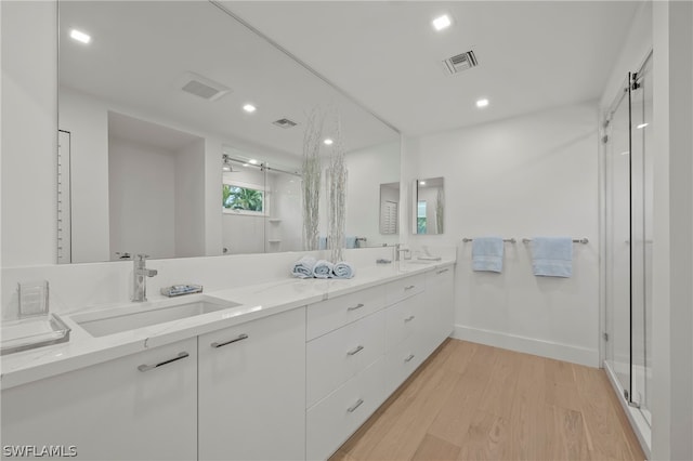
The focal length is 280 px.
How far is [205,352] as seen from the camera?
875 mm

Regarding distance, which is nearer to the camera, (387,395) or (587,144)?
(387,395)

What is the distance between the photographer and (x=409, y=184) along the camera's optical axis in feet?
11.1

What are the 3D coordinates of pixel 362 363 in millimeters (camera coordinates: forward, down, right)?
(1572, 737, 87)

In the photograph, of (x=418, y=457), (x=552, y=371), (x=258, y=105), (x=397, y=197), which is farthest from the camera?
(x=397, y=197)

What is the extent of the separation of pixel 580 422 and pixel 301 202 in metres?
2.25

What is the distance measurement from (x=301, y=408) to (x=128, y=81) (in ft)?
5.17

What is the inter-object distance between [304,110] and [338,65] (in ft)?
1.32

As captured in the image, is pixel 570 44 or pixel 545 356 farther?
pixel 545 356

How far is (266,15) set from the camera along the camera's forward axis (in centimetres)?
159

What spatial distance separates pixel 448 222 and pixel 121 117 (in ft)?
9.63

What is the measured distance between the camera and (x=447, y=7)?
1.53 m

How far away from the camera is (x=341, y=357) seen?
1.42 m

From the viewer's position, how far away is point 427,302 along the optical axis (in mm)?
2418

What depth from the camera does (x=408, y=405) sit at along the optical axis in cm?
188

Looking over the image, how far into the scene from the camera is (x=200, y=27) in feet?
4.77

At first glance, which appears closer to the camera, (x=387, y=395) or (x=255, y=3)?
(x=255, y=3)

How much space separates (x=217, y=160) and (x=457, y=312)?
111 inches

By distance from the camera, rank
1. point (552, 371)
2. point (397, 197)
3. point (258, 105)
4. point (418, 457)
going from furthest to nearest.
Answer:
point (397, 197), point (552, 371), point (258, 105), point (418, 457)

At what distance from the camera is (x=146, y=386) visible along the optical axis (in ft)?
2.46

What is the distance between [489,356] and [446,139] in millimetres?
2325

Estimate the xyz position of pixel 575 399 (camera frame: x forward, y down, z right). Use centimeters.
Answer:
(196, 117, 159)

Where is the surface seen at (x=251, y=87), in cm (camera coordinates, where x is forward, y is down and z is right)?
(171, -87, -57)
